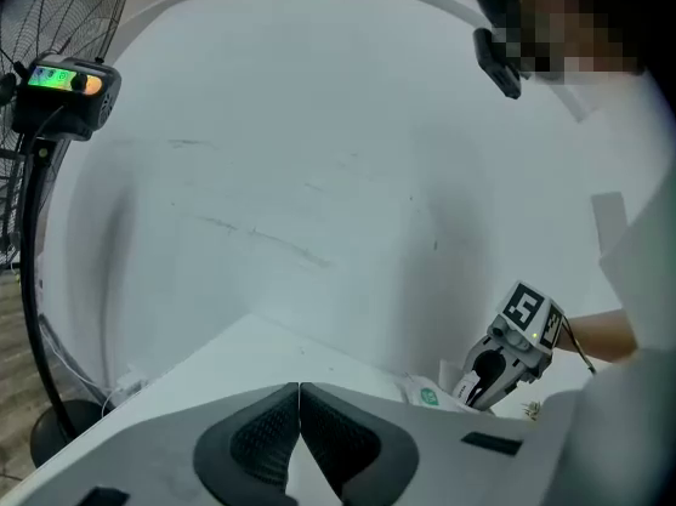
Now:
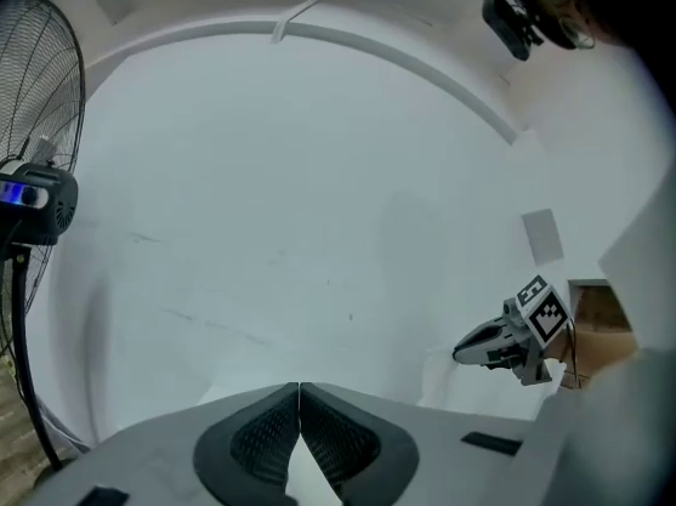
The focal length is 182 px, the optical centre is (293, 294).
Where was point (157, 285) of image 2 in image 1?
[194, 190]
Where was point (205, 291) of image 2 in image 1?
[253, 194]
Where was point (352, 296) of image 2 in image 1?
[436, 219]
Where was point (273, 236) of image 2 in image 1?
[344, 136]
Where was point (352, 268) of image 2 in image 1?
[437, 187]
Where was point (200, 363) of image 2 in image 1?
[236, 285]
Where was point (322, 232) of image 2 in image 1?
[402, 141]
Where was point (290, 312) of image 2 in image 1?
[361, 226]
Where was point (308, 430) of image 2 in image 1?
on the gripper
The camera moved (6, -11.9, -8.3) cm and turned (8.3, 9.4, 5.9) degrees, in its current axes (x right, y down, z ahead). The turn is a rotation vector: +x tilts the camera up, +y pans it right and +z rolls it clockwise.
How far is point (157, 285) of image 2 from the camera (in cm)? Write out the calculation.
In image 1: (194, 190)
Lens distortion: too large to triangulate
Depth ≈ 38.1 cm
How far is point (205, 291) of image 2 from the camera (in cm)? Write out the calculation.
In image 1: (253, 194)
Lens distortion: too large to triangulate
Depth ≈ 38.8 cm
